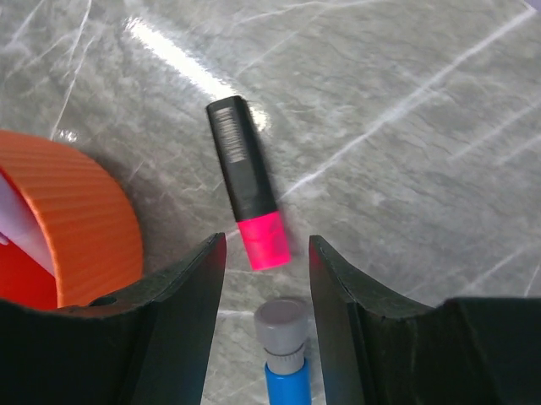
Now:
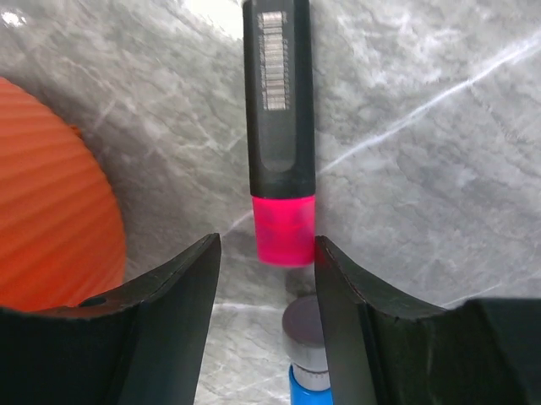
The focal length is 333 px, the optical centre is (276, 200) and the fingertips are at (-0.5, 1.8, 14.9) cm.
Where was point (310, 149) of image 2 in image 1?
[267, 184]
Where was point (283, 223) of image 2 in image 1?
[259, 236]
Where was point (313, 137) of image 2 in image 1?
[267, 177]
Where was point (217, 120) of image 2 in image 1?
[206, 170]
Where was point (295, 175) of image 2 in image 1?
[259, 199]
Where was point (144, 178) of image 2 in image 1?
[159, 213]
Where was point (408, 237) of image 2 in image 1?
[346, 247]
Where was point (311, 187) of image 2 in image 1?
[272, 207]
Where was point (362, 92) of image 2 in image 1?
[297, 146]
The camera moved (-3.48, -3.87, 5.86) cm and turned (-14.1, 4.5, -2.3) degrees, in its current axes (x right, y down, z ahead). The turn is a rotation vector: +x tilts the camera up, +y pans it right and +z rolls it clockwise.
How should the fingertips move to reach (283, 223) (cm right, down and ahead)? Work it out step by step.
In image 1: (259, 236)
Lens distortion: small
With the camera's turn undone = (259, 236) rotated by (14.1, -4.5, 2.3) degrees = (233, 152)
Disparity in y = 152 − 223 = -71 px
Pixels from centre = 152 − 200 = -48 px
Depth = (focal length × move down − pixels from centre × move ahead) / disparity = (333 × (-3.87) − (-48) × 5.86) / (-71) = (-1288.71 − (-281.28)) / (-71) = -1007.43 / (-71) = 14.2 cm
Right of the camera = (x − centre x) × depth / focal length = (283 − 276) × 14.2 / 333 = 0.3 cm
Down from the camera = (y − centre y) × depth / focal length = (223 − 200) × 14.2 / 333 = 1.0 cm
From the fingertips = (right, down, depth) − fingertips = (0.3, 1.0, 14.2) − (-0.5, 1.8, 14.9) = (0.8, -0.8, -0.7) cm
Between the fingers? maybe
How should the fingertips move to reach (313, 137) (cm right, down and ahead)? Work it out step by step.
In image 1: (267, 177)
Lens distortion: small
With the camera's turn undone = (267, 177) rotated by (14.1, -4.5, 2.3) degrees = (242, 90)
Disparity in x = 242 − 313 = -71 px
Pixels from centre = 242 − 276 = -34 px
Depth = (focal length × move right − pixels from centre × move ahead) / disparity = (333 × (-3.48) − (-34) × 5.86) / (-71) = (-1158.84 − (-199.24)) / (-71) = -959.6 / (-71) = 13.5 cm
Right of the camera = (x − centre x) × depth / focal length = (313 − 276) × 13.5 / 333 = 1.5 cm
Down from the camera = (y − centre y) × depth / focal length = (137 − 200) × 13.5 / 333 = -2.6 cm
From the fingertips = (right, down, depth) − fingertips = (1.5, -2.6, 13.5) − (-0.5, 1.8, 14.9) = (2.0, -4.4, -1.4) cm
Between the fingers? no
